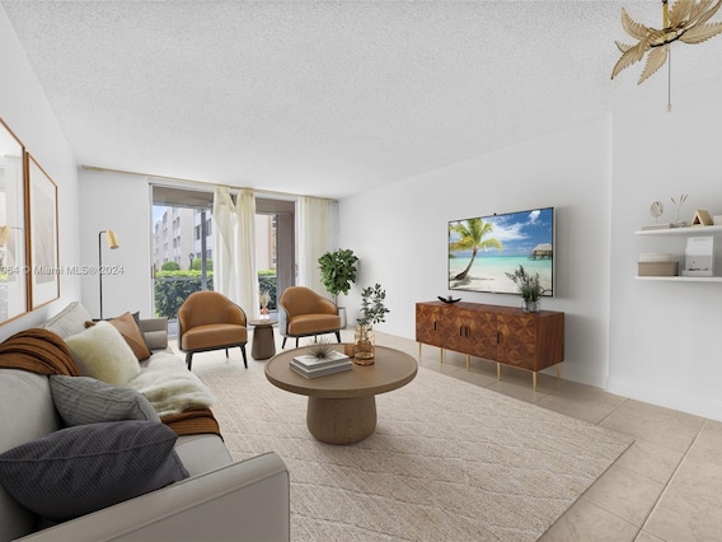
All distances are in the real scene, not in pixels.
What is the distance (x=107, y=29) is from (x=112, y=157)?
2.70 m

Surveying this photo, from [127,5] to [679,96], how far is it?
3853mm

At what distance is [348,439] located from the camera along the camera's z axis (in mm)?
2240

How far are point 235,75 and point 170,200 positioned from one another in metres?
3.82

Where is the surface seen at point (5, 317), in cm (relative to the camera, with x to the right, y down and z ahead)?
(-165, 22, 165)

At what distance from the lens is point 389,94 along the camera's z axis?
2756 mm

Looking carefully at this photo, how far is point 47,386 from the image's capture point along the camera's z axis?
4.14 feet

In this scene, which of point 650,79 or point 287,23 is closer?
point 287,23

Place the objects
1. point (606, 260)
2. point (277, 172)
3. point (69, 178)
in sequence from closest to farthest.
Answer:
1. point (606, 260)
2. point (69, 178)
3. point (277, 172)

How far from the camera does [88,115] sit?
309 centimetres

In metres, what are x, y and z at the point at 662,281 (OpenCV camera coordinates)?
(2.50, 0.09, 2.82)

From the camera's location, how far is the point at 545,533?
1.54m

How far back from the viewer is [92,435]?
3.10ft

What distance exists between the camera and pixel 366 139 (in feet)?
12.2

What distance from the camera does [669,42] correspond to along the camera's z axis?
172 centimetres

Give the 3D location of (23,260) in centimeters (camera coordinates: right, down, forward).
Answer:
(-183, -6, 191)

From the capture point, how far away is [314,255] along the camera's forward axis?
6.69 m

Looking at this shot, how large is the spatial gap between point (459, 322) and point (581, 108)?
2.29 meters

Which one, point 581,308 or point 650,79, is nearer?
point 650,79

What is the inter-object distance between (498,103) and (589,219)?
1431 mm

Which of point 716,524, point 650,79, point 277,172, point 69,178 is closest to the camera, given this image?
point 716,524

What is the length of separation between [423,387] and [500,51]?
2726 millimetres

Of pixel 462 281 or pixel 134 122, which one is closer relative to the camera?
pixel 134 122
